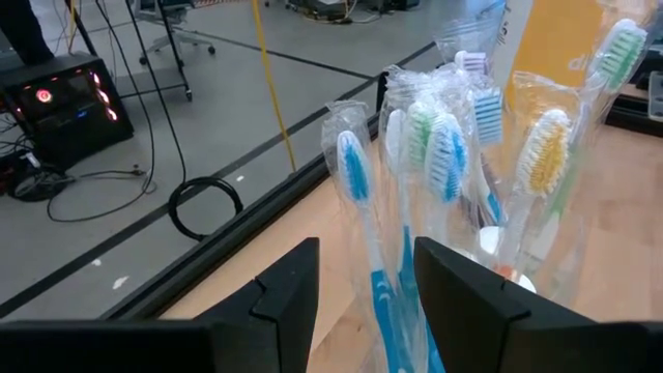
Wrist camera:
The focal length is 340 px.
Operator: How far does the point at (461, 181) sit from the point at (188, 131) (feet)? Leave out the unit.
Robot: 7.5
Operator: Which of these two is further from the camera: the point at (285, 238), the point at (394, 350)?
Robot: point at (285, 238)
Operator: In the actual world, the point at (162, 222) is how far from the point at (394, 350) (feet)? Leave out the unit.
Robot: 5.2
Operator: For the point at (461, 181) and the point at (287, 51), which is farther from the camera?
Robot: point at (287, 51)
Operator: Tell me how far it is between the point at (105, 209) and the point at (287, 51). Answer in feet. Leave out the unit.
Robot: 7.5
Operator: I need to know which of the point at (105, 209) and the point at (188, 131) is farther from the camera.
Robot: point at (188, 131)
Operator: Distance from camera to the point at (162, 222): does it exceed 3.7 feet?
Robot: Yes
